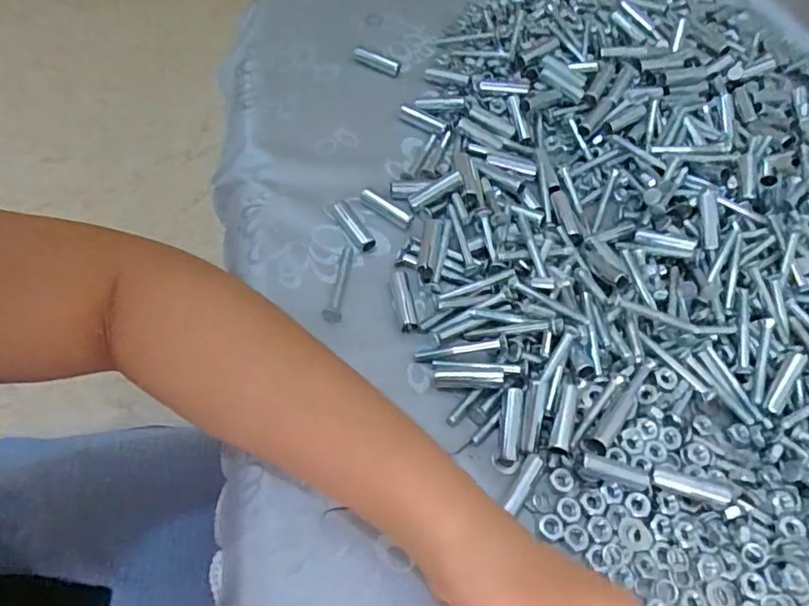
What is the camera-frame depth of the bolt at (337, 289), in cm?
36.1
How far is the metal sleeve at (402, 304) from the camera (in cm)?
36.0
